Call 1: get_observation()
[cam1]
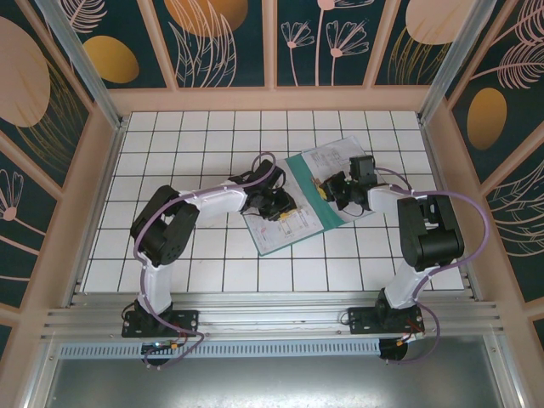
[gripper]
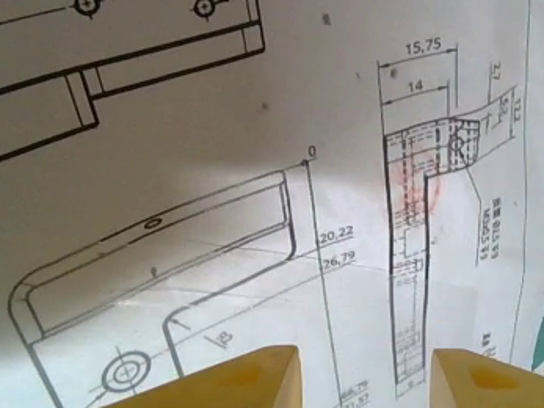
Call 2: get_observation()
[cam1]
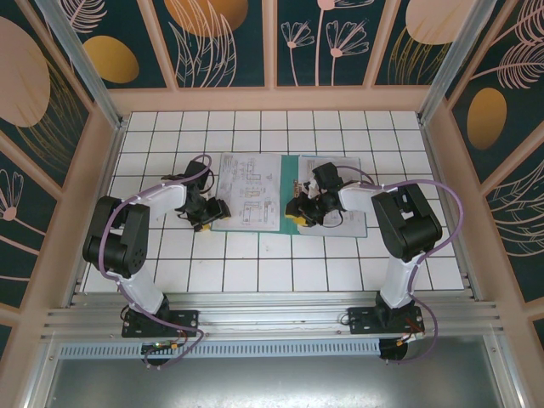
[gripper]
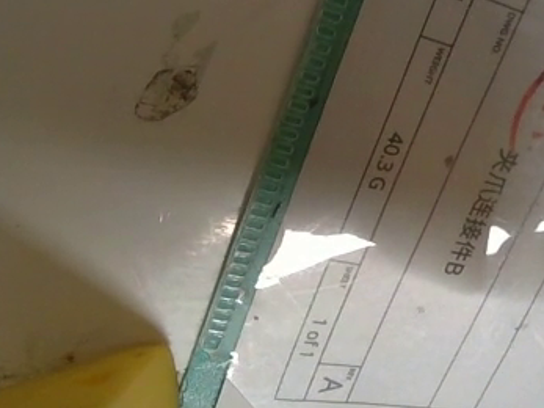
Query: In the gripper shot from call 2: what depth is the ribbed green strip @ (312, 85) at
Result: about 0.078 meters
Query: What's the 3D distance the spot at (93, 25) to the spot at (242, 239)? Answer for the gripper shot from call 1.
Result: about 0.046 meters
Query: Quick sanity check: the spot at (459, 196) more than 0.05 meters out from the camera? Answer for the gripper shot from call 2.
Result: yes
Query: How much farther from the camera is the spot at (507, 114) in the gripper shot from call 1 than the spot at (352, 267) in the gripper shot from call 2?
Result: 0.043 meters
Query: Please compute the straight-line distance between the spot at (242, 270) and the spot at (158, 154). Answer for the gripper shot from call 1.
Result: about 0.030 meters
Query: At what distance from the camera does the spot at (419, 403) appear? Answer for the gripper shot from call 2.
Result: about 0.112 meters
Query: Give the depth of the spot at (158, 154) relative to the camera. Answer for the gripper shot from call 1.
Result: about 0.100 meters
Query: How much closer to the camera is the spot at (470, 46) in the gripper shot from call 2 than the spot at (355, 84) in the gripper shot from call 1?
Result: 0.034 meters
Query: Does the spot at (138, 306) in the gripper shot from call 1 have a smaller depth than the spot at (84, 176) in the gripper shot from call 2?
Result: no
